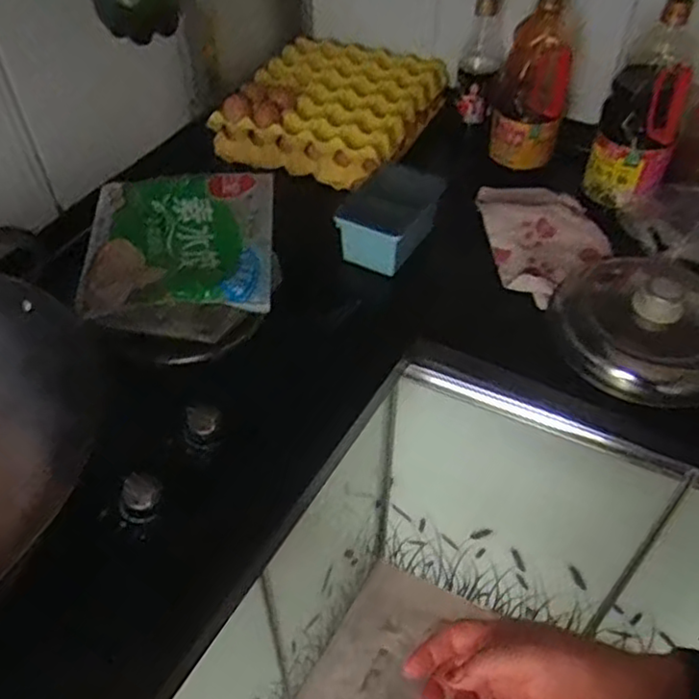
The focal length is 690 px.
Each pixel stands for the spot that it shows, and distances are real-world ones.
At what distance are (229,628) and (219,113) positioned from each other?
0.81 meters

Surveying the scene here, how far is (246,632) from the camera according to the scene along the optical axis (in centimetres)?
106.0

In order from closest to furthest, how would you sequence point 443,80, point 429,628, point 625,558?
point 625,558 < point 443,80 < point 429,628

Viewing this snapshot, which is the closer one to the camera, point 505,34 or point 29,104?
point 29,104

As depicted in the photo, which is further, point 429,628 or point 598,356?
point 429,628

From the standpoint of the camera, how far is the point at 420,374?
3.180 feet

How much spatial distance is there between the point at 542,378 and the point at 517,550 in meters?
0.44

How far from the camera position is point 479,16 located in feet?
3.60

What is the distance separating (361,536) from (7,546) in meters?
0.91

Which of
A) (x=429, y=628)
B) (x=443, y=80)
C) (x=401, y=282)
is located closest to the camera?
(x=401, y=282)

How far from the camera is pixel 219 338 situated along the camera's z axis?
829 mm

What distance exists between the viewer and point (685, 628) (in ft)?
3.50

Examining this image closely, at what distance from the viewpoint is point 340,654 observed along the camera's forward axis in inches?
54.54

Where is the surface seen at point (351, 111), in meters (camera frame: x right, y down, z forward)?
(0.003, -0.372, 1.119)

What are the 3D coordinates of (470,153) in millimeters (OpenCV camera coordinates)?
(194, -312, 1139)

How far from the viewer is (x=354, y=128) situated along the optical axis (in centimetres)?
107.0

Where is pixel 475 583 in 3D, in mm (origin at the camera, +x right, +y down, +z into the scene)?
(238, 441, 1278)

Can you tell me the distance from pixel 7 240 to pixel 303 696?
1.06 meters

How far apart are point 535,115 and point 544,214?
0.19m

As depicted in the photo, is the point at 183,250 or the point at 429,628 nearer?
the point at 183,250

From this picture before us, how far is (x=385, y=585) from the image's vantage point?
1427 mm

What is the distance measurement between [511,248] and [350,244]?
234mm

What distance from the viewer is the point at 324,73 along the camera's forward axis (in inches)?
47.89
